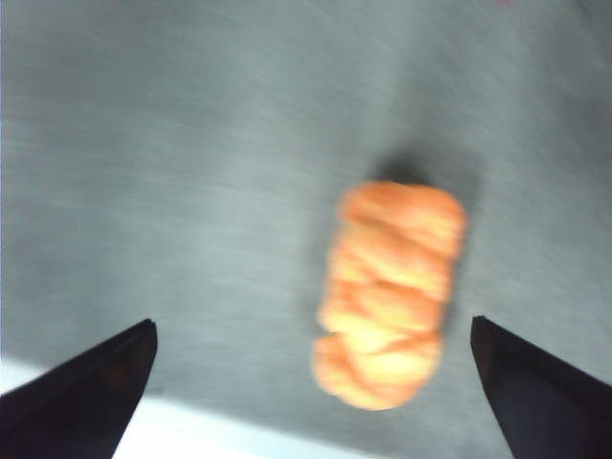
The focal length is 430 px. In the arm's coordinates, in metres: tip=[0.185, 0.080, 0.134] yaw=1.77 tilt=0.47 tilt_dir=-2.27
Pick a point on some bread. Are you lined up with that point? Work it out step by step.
Bread: pixel (391, 295)
Going straight down, the gripper lands at: (369, 289)
Error right in the picture ≈ 0.011 m
Error up in the picture ≈ -0.002 m
Picture right, in the arm's axes = (cos(yaw), sin(yaw)) = (cos(1.77), sin(1.77)) = (-0.198, 0.980)
Picture up, in the arm's axes = (-sin(yaw), cos(yaw)) = (-0.980, -0.198)
Move = error right × picture right + error up × picture up = 0.011 × (-0.198, 0.980) + (-0.002) × (-0.980, -0.198) = (0.000, 0.011) m
New position = tip + move = (0.185, 0.080) + (0.000, 0.011) = (0.185, 0.091) m
Distance to move = √(0.000² + 0.011²) = 0.011 m
Lined up (within 0.02 m)? 0.011 < 0.02, so yes
